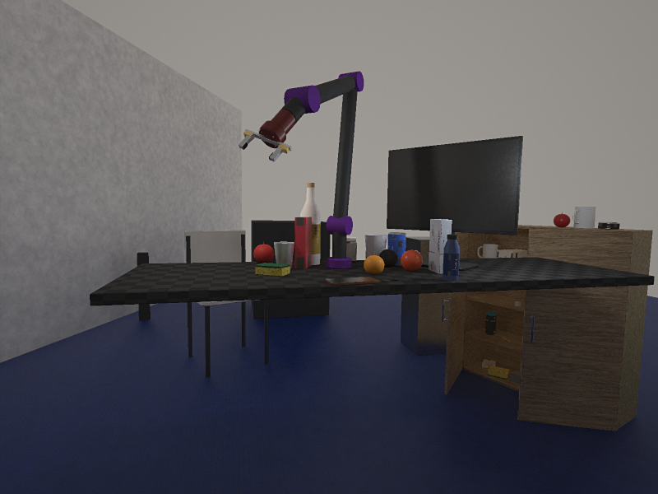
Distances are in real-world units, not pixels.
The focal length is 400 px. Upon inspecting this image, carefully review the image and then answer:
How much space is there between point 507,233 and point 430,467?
0.962m

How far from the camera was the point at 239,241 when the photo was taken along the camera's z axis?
2809 mm

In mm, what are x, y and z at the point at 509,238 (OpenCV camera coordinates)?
(1133, -54, 2488)

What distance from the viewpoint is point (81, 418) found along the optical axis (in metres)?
1.882

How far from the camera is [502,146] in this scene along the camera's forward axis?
51.58 inches

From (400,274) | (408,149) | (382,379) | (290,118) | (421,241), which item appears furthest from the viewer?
(421,241)

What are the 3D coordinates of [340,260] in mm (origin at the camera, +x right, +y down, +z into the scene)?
(38, 46, 1356)

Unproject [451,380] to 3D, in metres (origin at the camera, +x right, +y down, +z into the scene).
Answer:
(0.692, 0.757, 2.246)

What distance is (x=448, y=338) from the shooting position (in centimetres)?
214.2

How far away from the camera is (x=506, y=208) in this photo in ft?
4.307

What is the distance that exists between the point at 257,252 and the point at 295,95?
63.5cm

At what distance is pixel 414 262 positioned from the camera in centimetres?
130.2

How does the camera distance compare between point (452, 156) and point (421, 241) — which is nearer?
point (452, 156)

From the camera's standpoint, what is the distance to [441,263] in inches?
50.63

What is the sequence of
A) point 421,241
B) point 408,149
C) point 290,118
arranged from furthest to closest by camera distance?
point 421,241, point 408,149, point 290,118

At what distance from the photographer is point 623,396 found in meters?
1.851

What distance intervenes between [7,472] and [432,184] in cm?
193.3

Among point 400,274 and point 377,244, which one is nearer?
point 400,274

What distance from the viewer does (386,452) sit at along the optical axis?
1.651 metres

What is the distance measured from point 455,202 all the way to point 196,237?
1.801 meters

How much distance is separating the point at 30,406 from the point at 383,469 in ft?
5.819

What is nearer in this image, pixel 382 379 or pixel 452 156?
pixel 452 156

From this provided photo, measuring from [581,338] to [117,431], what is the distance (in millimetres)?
2148
